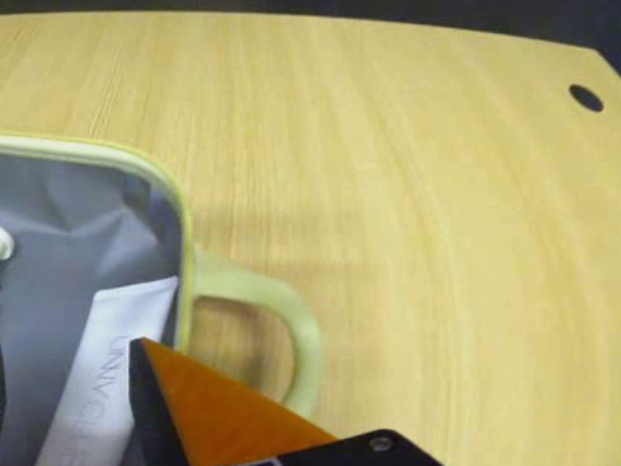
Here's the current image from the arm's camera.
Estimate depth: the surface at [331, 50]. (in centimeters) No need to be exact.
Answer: Approximately 51 cm
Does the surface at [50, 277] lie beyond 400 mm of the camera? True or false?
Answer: False
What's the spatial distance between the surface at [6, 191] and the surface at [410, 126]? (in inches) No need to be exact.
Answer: Approximately 14 in
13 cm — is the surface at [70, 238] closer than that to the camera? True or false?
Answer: False
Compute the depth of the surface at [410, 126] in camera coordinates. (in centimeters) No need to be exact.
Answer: Approximately 45 cm
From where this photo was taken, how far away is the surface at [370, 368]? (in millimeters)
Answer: Approximately 294 mm
